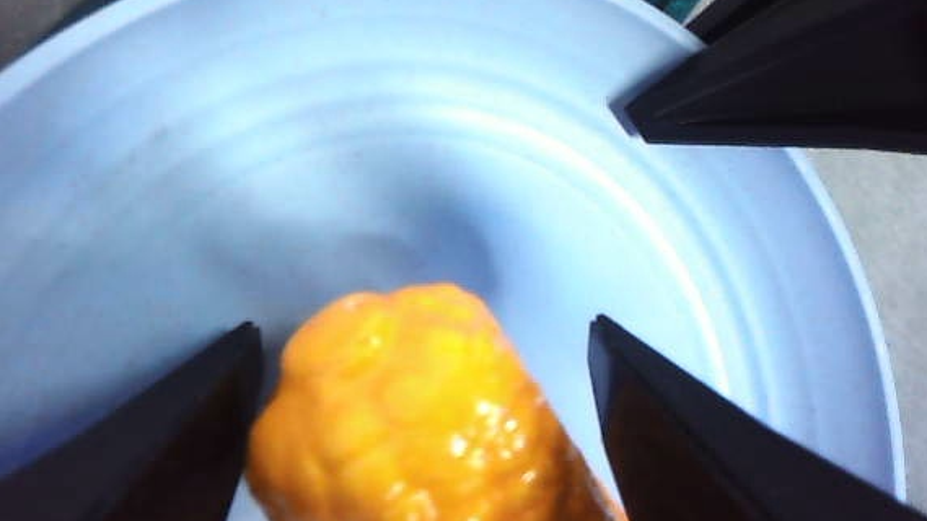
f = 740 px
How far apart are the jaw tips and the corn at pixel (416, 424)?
About 29 millimeters straight-line.

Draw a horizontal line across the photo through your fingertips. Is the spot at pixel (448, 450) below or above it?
In the photo, the spot at pixel (448, 450) is below the fingertips.

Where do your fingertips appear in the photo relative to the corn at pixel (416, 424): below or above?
The fingertips appear above the corn at pixel (416, 424) in the photo.

